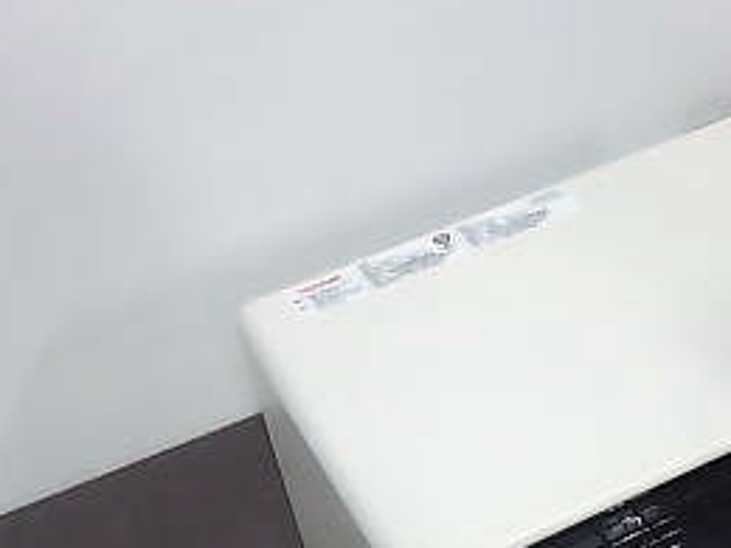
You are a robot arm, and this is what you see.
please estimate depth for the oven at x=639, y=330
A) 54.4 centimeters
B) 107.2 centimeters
A

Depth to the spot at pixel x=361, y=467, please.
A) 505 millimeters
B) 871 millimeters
A

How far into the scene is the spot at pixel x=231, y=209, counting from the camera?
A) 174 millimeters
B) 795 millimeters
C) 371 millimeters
B

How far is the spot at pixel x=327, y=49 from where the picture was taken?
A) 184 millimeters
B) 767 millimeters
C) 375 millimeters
B

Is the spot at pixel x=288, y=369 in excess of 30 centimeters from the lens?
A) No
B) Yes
B

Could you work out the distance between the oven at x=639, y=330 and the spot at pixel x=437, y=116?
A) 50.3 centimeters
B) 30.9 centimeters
B

